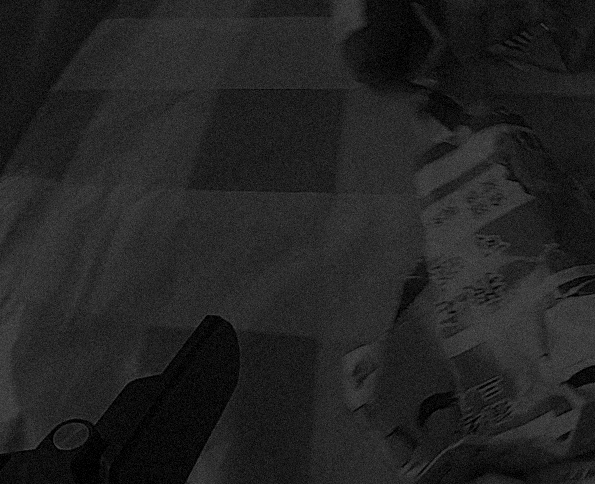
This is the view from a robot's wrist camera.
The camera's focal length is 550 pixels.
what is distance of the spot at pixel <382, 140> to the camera The depth is 200 millimetres.
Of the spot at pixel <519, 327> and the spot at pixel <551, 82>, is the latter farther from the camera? yes
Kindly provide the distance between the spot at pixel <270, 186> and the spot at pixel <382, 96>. 61 millimetres or so.
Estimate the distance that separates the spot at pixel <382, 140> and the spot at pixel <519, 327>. My estimate is 94 millimetres.
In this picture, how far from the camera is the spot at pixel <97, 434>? 81 millimetres, roughly.
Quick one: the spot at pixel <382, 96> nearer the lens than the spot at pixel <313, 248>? no
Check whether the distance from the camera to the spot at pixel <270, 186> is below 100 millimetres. no
